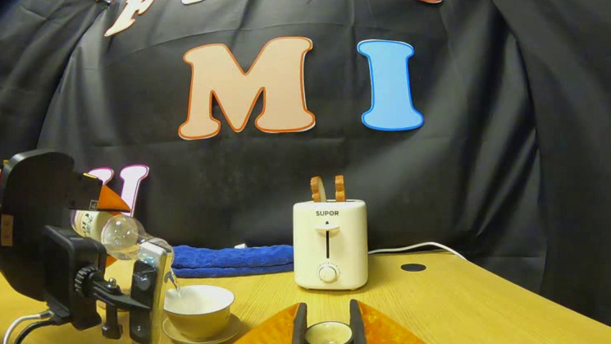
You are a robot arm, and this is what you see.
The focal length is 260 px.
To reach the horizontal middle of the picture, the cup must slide right.
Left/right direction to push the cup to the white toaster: right.
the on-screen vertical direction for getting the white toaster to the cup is down
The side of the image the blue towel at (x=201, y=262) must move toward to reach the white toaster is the right.
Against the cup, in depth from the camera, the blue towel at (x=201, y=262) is farther.
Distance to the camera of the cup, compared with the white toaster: closer.
